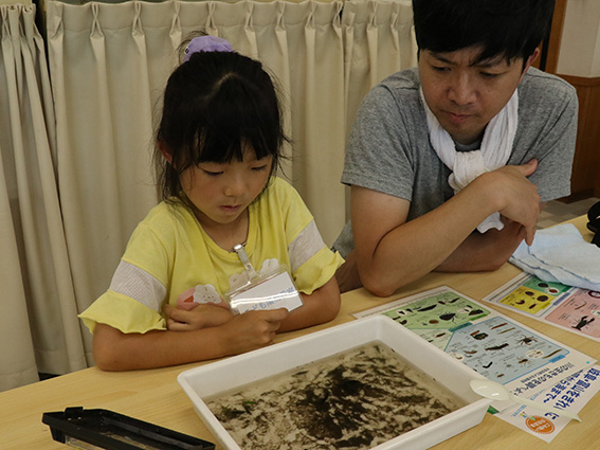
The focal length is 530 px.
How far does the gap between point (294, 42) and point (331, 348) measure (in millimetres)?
1744

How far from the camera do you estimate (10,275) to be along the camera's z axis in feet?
6.13

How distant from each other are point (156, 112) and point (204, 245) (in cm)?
29

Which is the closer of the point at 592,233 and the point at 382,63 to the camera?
the point at 592,233

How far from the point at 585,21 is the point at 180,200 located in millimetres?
4085

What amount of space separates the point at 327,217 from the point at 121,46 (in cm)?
118

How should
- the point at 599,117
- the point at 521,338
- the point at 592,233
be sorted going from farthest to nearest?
the point at 599,117
the point at 592,233
the point at 521,338

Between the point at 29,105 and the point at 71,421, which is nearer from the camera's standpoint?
the point at 71,421

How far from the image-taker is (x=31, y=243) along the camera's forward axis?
193 cm

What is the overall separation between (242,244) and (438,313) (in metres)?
0.41

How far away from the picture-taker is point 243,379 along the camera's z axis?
0.78 meters

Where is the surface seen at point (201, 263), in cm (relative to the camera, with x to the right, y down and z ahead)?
(-19, 7, 103)

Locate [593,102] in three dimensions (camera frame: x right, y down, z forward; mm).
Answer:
(2301, -964, 4225)

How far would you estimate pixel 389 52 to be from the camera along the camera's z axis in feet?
8.40

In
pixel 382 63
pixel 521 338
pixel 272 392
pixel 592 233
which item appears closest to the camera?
pixel 272 392

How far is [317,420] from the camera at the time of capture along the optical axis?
70 centimetres

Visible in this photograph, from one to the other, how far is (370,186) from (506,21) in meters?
0.41

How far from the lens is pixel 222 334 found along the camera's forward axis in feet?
2.92

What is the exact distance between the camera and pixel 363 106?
4.13 ft

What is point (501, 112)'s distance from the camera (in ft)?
3.98

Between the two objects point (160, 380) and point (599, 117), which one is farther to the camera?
point (599, 117)

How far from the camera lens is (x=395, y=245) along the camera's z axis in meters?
1.13

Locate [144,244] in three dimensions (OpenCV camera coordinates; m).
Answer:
(-0.28, 0.03, 0.95)
